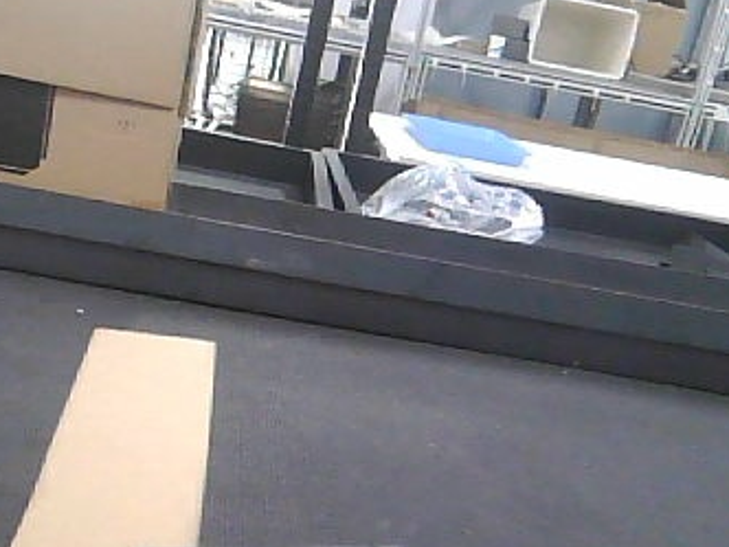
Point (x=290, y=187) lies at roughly 1.82m from the camera.
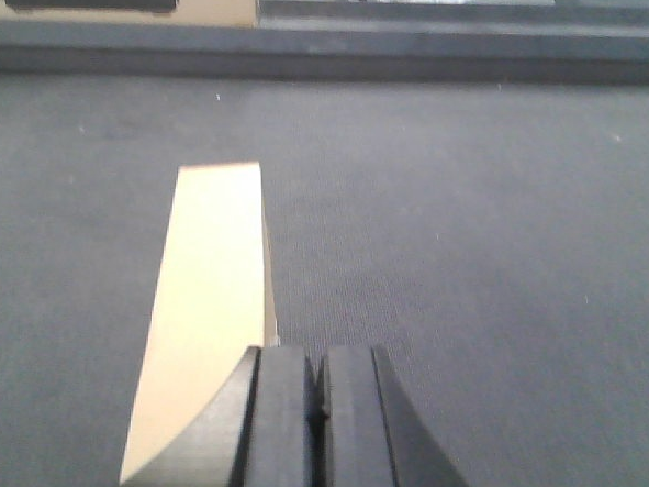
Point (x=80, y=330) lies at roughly 0.44m from the camera.
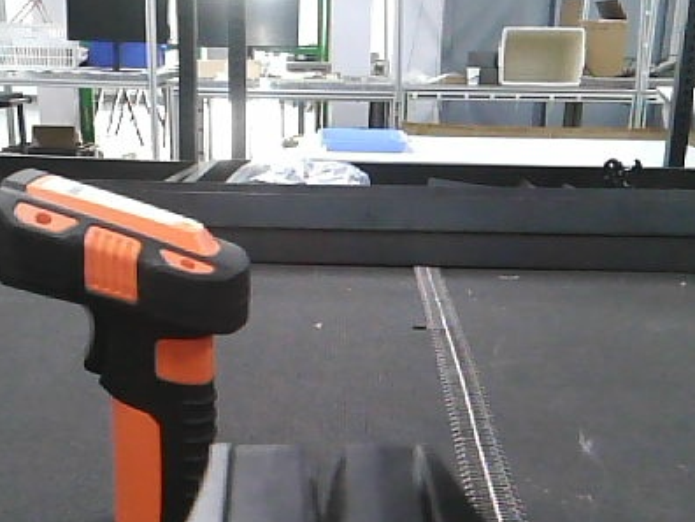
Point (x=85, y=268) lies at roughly 0.33m from the camera.
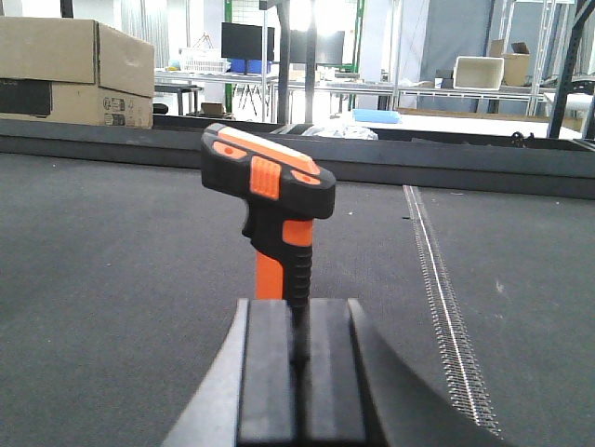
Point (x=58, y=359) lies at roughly 0.37m from the camera.
